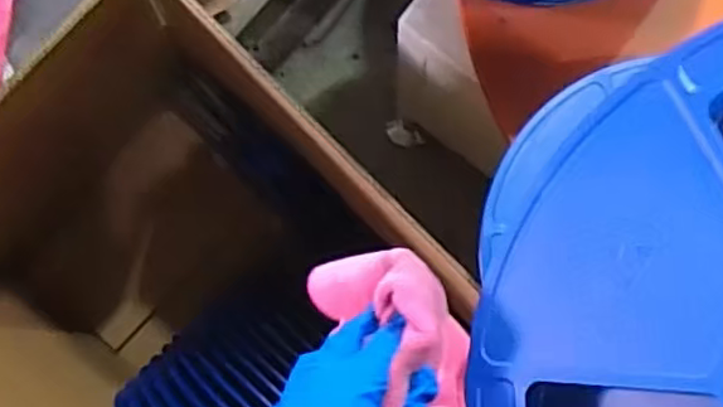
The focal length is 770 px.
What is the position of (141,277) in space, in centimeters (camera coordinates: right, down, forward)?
(-31.0, 11.3, 112.1)

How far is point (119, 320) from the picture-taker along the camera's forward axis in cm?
109.8

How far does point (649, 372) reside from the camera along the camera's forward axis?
322 millimetres

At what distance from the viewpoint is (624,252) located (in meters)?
0.333

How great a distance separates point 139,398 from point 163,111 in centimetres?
40.3

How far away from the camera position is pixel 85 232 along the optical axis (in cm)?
105.1

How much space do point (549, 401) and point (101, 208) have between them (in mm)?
838

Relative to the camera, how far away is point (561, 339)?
33.6 cm

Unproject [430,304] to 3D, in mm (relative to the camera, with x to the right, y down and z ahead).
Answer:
(33, 48, 349)

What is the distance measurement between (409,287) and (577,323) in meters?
0.077

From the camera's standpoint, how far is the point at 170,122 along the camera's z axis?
1107 millimetres

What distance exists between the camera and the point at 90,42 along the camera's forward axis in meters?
0.682

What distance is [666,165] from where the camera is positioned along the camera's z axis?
1.093 feet

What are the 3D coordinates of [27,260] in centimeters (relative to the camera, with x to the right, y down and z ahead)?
(-39.5, 7.4, 94.7)

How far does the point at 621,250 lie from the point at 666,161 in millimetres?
43

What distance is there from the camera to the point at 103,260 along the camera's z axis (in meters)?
1.077
